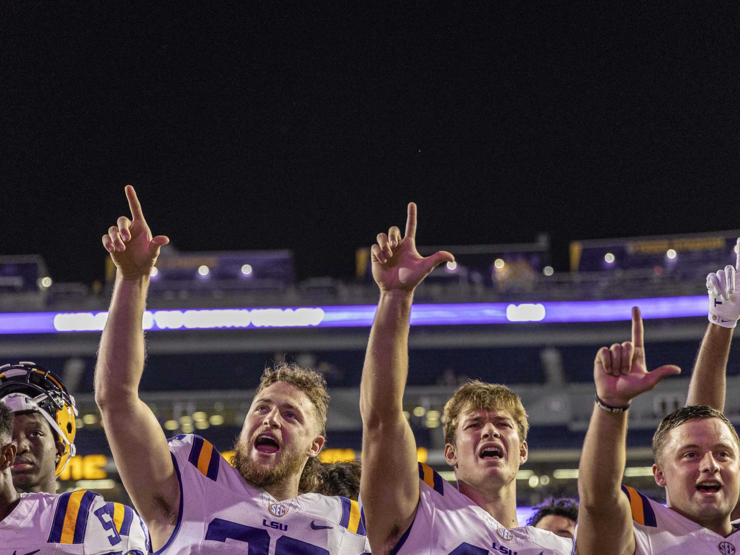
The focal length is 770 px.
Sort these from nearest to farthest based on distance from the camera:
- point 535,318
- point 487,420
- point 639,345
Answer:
1. point 639,345
2. point 487,420
3. point 535,318

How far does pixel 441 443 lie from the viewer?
24233 mm

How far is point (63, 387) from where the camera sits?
13.8 ft

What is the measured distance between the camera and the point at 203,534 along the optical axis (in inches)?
124

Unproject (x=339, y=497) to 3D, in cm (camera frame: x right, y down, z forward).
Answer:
(-14, 102, 358)

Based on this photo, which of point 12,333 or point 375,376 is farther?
point 12,333

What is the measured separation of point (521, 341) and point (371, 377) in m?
24.8

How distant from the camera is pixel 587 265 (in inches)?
1205

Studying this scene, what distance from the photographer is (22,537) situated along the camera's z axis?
3.02m

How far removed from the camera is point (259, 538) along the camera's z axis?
3.20 meters

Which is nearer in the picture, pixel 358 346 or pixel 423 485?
pixel 423 485

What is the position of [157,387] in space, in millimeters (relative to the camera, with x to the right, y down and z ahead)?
(-7625, 3939, 27715)

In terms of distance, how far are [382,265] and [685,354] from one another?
26.9 metres

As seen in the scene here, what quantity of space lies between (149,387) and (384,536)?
2613cm

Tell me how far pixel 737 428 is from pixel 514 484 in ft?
77.4

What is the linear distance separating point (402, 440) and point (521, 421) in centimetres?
99

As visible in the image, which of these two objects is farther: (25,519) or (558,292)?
(558,292)

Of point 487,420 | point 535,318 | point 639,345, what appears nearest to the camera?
point 639,345

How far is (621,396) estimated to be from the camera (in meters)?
2.64

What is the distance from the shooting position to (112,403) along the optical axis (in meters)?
2.94

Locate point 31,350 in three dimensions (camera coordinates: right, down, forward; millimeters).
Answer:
(-11880, 2542, 27060)

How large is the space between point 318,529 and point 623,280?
26.5 meters

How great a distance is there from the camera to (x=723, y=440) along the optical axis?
3.21 metres
